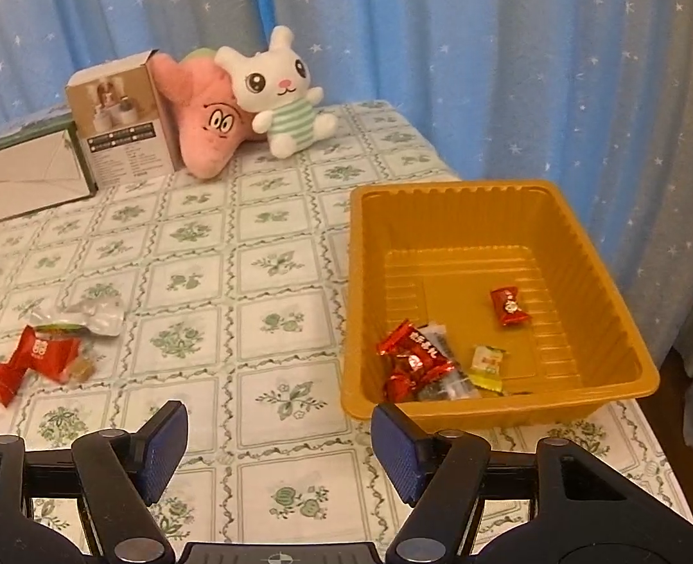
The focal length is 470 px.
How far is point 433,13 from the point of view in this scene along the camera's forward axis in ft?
2.603

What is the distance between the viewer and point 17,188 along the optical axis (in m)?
0.624

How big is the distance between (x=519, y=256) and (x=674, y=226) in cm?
79.0

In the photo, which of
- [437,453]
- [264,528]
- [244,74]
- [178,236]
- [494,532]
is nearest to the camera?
[437,453]

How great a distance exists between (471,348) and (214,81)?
52.5 cm

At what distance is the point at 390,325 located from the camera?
420 mm

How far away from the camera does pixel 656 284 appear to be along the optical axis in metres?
1.071

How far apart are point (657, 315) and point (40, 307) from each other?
135.5 centimetres

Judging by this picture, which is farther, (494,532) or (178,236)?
(178,236)

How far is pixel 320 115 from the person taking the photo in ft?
2.253

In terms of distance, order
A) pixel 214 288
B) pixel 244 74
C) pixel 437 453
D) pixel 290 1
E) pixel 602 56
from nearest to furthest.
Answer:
pixel 437 453 < pixel 214 288 < pixel 244 74 < pixel 290 1 < pixel 602 56

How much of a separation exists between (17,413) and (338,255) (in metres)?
0.359

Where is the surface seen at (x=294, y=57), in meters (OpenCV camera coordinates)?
(-0.067, -0.326, 0.645)

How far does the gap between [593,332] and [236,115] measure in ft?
1.848

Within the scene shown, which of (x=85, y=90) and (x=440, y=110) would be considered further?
(x=440, y=110)

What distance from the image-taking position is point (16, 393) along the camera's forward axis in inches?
14.79

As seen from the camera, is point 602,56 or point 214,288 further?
point 602,56

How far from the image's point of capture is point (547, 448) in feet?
0.283

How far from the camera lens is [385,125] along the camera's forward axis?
0.756 metres

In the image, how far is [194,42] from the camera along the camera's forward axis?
31.77 inches

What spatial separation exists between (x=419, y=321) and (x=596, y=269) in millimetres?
161

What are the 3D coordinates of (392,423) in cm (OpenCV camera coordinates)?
(1.2, 3.4, 11.5)

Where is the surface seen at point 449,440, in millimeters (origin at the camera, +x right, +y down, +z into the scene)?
(22, 33, 96)
